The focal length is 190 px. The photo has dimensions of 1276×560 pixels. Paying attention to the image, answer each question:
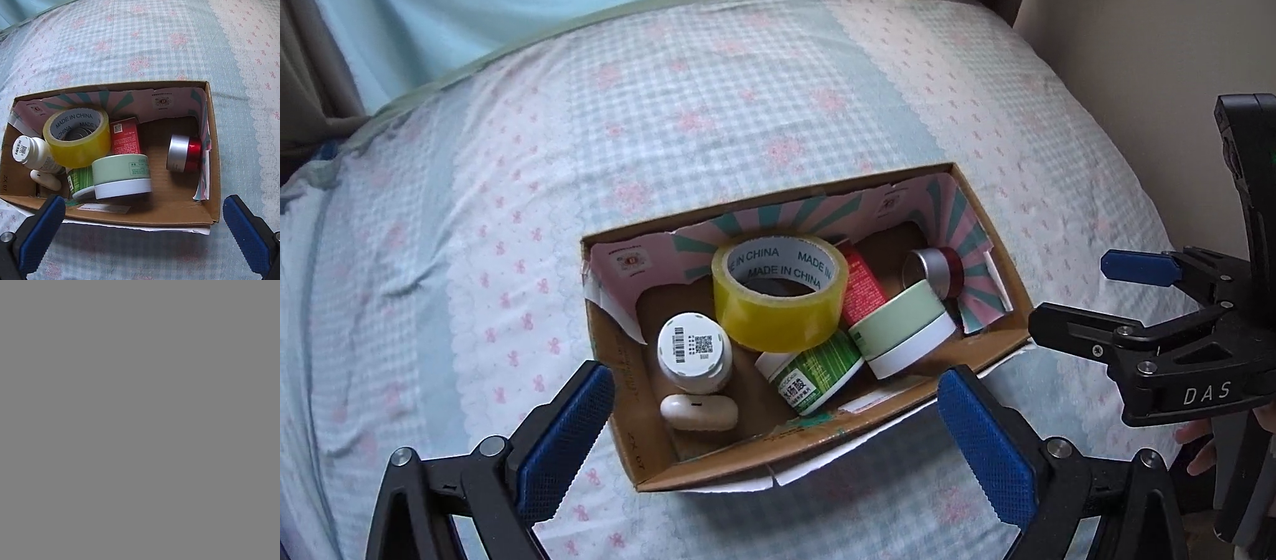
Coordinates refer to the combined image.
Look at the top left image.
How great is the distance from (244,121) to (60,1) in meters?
0.985

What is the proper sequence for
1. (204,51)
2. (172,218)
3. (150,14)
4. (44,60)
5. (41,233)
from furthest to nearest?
(44,60) → (150,14) → (204,51) → (172,218) → (41,233)

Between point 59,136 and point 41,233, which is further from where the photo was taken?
point 59,136

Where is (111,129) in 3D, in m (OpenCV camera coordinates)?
(-0.043, -0.016, 0.281)

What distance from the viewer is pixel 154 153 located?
294 millimetres

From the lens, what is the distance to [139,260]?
0.817ft

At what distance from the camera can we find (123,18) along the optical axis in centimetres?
40.4

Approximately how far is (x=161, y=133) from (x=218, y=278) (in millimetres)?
261

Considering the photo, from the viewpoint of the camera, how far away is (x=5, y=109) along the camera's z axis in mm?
400

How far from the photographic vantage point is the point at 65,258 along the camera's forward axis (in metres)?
0.266

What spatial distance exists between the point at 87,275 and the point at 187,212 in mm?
214

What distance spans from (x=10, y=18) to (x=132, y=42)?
95.8 centimetres

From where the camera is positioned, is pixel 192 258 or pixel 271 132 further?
pixel 271 132

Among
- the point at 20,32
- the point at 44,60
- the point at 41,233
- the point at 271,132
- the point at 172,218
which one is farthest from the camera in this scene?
the point at 20,32

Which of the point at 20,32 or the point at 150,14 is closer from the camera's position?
the point at 150,14

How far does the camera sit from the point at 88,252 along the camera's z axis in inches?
10.39

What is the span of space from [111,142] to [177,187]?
0.121 metres

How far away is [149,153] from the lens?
295 millimetres

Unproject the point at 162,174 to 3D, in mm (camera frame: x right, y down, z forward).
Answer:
(35, 52, 283)

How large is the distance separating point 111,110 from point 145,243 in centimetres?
21.5

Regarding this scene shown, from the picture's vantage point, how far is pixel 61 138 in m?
0.274

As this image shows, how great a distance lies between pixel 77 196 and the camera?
0.239 metres

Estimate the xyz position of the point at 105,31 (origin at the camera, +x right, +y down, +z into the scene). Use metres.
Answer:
(-0.086, -0.271, 0.403)
